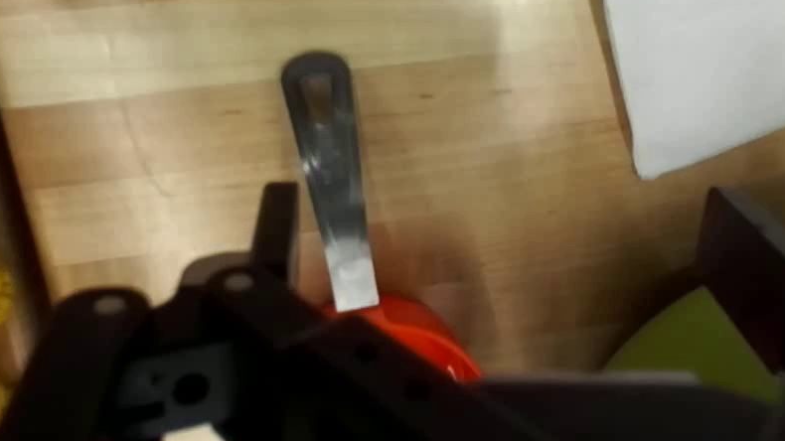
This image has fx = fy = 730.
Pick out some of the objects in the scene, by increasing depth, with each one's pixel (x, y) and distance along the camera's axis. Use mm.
- metal utensil: [316, 86]; 217 mm
- orange cup: [412, 325]; 220 mm

